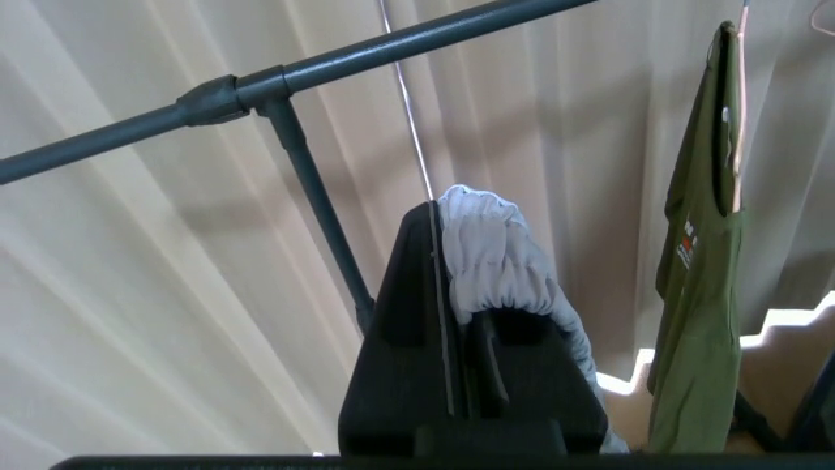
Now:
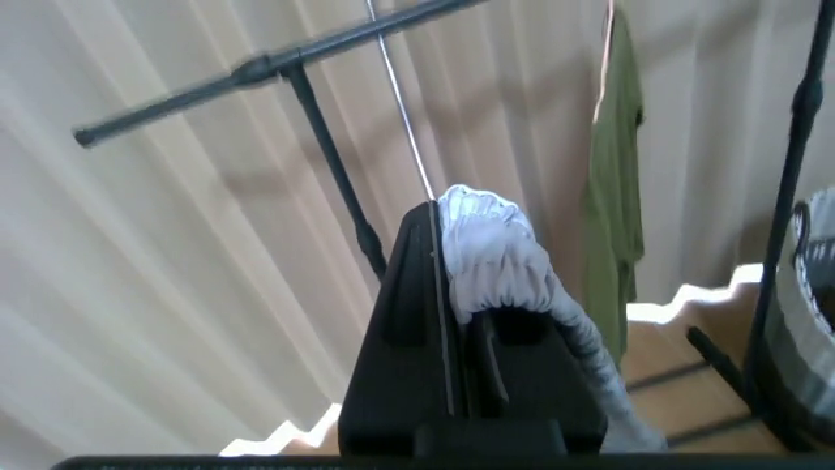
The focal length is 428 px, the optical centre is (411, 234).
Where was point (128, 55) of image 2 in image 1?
[51, 62]
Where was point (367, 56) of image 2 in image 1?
[376, 76]
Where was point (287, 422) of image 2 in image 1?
hidden
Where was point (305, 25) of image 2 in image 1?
[296, 32]
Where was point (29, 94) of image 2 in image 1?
out of view
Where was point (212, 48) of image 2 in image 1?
[168, 58]
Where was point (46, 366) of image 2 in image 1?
out of view
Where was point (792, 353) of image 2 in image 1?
out of view
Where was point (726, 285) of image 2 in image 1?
[759, 334]
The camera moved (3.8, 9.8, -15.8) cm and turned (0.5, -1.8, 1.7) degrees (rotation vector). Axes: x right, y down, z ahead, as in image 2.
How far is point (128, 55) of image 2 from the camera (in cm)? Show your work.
Match in image 1: (51, 62)
Lens distortion: small
Corrected for the turn = (51, 62) rotated by (-0.5, 1.8, -1.7) degrees = (70, 81)
Disparity in x = 70 − 128 = -58 px
Pixels from centre = 70 − 411 = -341 px
Depth = (focal length × move right − pixels from centre × move ahead) ÷ disparity = (428 × 3.8 − (-341) × (-15.8)) ÷ (-58) = (1626.4 − 5387.8) ÷ (-58) = -3761.4 ÷ (-58) = 64.9 cm
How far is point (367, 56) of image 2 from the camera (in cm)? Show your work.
Match in image 1: (376, 76)
Lens distortion: small
Corrected for the turn = (376, 76) rotated by (-0.5, 1.8, -1.7) degrees = (385, 81)
Disparity in y = 81 − 56 = 25 px
Pixels from centre = 81 − 234 = -153 px
Depth = (focal length × move down − pixels from centre × move ahead) ÷ disparity = (428 × 9.8 − (-153) × (-15.8)) ÷ 25 = (4194.4 − 2417.4) ÷ 25 = 1777 ÷ 25 = 71.1 cm
